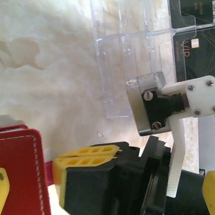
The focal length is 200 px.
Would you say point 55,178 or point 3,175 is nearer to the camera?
point 3,175

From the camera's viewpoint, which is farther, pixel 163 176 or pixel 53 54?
pixel 53 54

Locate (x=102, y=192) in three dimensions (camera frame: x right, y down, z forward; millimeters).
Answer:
(-4, 60, 138)

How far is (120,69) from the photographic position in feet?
0.926

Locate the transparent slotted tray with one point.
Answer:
[122,46]

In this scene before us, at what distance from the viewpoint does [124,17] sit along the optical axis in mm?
287

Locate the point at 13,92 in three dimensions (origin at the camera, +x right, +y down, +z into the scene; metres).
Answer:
(-0.076, -0.012, 0.158)

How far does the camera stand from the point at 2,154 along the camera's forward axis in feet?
0.359

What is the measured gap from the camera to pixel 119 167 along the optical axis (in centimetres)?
14.0

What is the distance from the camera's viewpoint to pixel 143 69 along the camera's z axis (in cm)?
28.3

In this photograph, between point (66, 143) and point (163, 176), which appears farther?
point (66, 143)

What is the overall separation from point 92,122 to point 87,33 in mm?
105

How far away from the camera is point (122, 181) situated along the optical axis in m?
0.139

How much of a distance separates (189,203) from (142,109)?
6.9cm

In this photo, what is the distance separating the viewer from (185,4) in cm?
24.9

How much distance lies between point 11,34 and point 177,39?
0.199m

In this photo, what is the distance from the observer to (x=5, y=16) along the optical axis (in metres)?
0.154

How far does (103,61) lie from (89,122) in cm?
8.1
